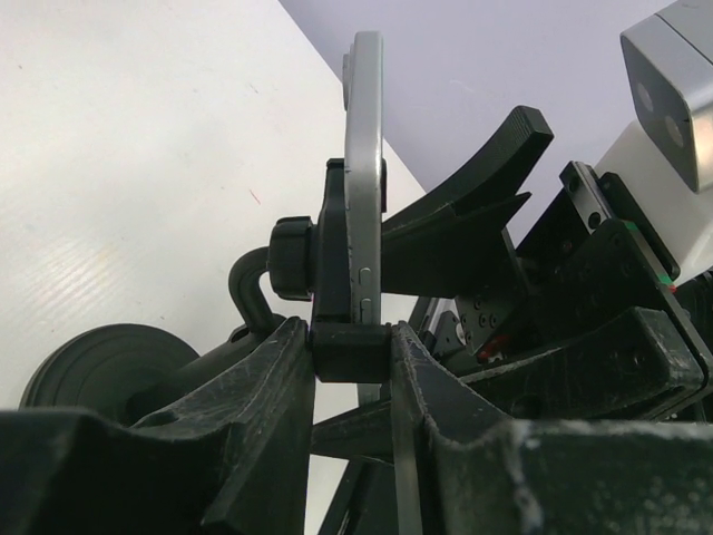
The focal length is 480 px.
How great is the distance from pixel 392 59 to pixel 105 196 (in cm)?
47.2

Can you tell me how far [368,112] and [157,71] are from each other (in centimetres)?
38.2

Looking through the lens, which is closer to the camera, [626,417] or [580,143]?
[626,417]

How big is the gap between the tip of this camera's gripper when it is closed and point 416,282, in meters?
0.090

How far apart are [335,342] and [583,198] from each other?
110 mm

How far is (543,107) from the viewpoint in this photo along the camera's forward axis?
0.646 meters

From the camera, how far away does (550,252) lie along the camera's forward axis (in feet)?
0.650

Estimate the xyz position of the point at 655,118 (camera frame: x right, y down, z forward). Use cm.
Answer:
(8.8, -4.4, 13.9)

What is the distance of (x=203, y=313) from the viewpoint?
0.360 meters

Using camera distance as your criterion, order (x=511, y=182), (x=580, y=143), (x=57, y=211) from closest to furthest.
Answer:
(x=511, y=182)
(x=57, y=211)
(x=580, y=143)

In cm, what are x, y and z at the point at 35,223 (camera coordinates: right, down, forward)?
(-19.9, -2.7, 30.2)

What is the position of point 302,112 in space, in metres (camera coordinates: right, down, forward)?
(-0.063, -0.184, 0.575)

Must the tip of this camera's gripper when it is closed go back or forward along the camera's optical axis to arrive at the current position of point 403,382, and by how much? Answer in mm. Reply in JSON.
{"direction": "back", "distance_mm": 52}

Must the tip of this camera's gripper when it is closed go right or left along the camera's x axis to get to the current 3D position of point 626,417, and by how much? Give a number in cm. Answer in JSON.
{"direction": "right", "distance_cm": 7.5}

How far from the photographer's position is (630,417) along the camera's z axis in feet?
0.420

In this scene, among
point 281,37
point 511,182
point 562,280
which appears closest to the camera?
point 562,280

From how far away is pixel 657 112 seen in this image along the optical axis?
0.135 metres

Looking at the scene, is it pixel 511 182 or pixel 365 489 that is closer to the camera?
pixel 511 182

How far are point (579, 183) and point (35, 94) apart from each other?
357 mm

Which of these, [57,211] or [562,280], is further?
[57,211]

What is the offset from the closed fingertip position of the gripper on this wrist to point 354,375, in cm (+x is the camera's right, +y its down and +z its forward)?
(0.1, 1.2, -1.4)

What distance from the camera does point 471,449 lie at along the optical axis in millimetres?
32

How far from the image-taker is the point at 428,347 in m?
0.529

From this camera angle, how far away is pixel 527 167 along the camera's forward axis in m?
0.197

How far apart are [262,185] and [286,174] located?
45mm

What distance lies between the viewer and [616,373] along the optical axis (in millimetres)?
127

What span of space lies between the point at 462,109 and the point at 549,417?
61.3 cm
